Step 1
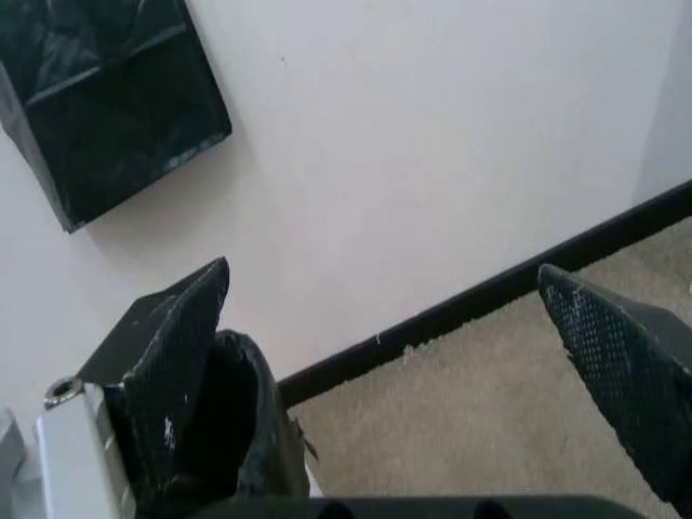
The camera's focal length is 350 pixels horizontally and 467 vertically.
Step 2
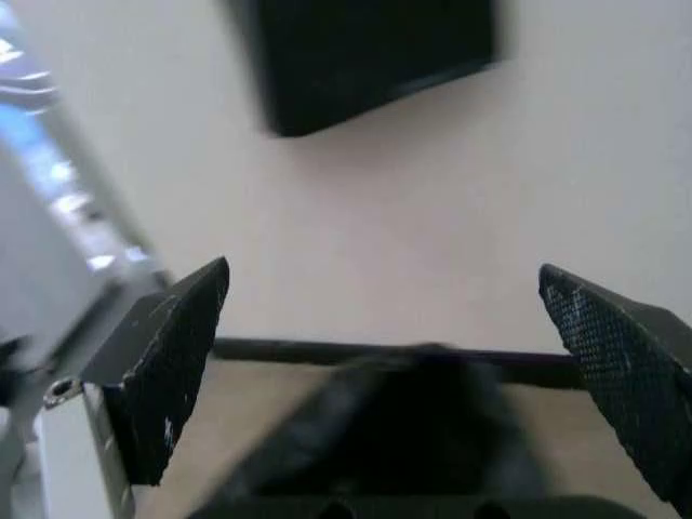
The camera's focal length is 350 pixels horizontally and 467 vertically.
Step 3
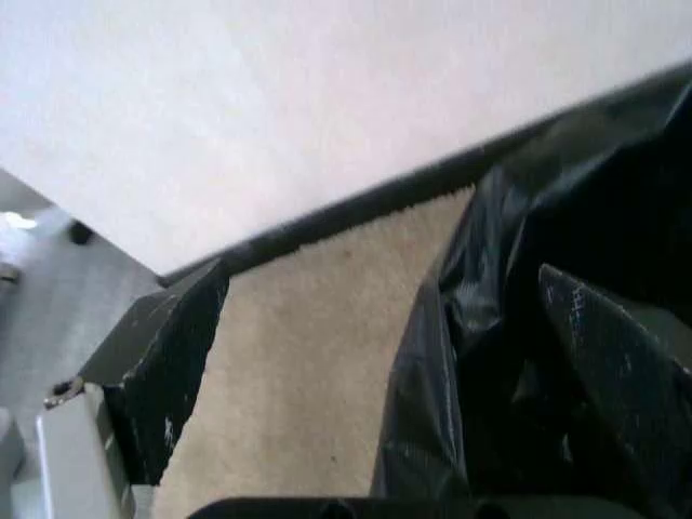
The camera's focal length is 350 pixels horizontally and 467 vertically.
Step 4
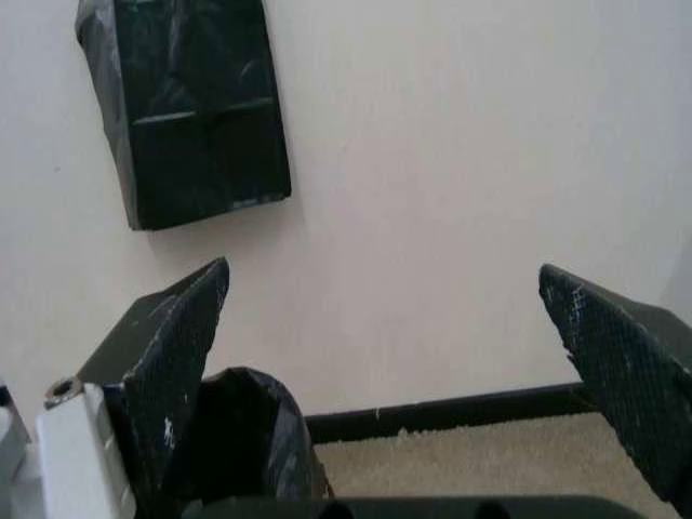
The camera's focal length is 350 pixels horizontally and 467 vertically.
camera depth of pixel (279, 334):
672 millimeters
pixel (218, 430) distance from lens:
468 millimeters
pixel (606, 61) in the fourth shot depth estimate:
500 millimeters
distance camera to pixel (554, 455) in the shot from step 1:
453 millimeters
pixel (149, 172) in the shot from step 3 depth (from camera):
449 millimeters
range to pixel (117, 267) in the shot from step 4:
652 millimeters
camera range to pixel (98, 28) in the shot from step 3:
321 millimeters
